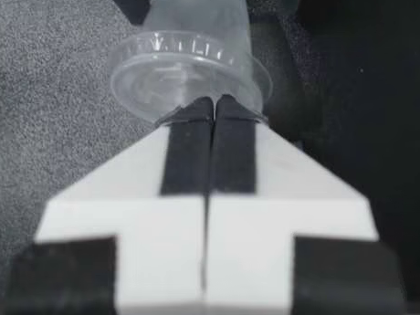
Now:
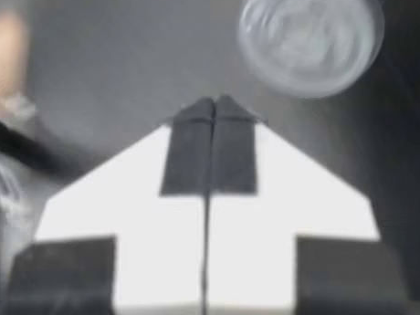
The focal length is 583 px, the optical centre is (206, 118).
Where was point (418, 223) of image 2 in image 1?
[387, 177]
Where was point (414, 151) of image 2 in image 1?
[383, 65]
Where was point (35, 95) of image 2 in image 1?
out of view
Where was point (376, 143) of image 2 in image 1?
[326, 53]
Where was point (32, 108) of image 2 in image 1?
out of view
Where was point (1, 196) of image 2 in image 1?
out of view
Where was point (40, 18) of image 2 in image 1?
out of view
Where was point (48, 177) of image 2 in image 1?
out of view
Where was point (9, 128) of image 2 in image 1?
out of view
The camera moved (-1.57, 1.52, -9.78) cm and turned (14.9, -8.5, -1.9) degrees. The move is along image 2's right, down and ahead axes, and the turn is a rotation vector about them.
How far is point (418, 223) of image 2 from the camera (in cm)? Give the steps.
In image 1: (387, 177)
Lens distortion: small
With the camera's turn undone = (387, 177) rotated by (-14.9, 8.5, 1.9) degrees = (499, 356)
Shift in y = 356 - 223 = 133 px
Pixels from centre = 356 - 118 = 238 px
Depth = (focal length · move down - pixels from centre · move ahead) / shift = (583 · 1.52 - 238 · (-9.78)) / 133 = (886.16 - (-2327.64)) / 133 = 3213.8 / 133 = 24.2 cm
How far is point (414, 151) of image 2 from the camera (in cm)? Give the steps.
In image 1: (383, 65)
Lens distortion: small
With the camera's turn undone = (383, 65) rotated by (-14.9, 8.5, 1.9) degrees = (485, 227)
Shift in y = 227 - 151 = 76 px
Pixels from centre = 227 - 118 = 109 px
Depth = (focal length · move down - pixels from centre · move ahead) / shift = (583 · 1.52 - 109 · (-9.78)) / 76 = (886.16 - (-1066.02)) / 76 = 1952.18 / 76 = 25.7 cm
